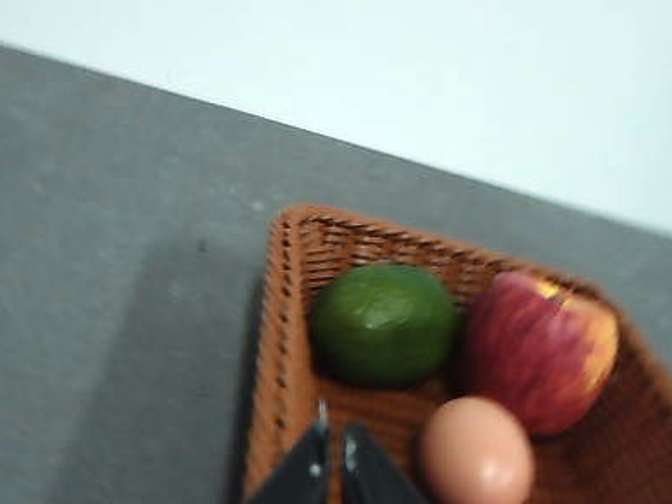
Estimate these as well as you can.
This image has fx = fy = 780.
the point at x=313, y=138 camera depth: 73.1 centimetres.
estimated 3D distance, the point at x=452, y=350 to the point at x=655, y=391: 9.4 centimetres.
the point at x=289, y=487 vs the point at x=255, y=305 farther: The point at x=255, y=305.
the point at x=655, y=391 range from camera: 36.2 centimetres.
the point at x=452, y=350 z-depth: 38.2 centimetres.
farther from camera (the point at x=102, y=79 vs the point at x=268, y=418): The point at x=102, y=79.
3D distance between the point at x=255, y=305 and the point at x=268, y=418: 18.8 centimetres.
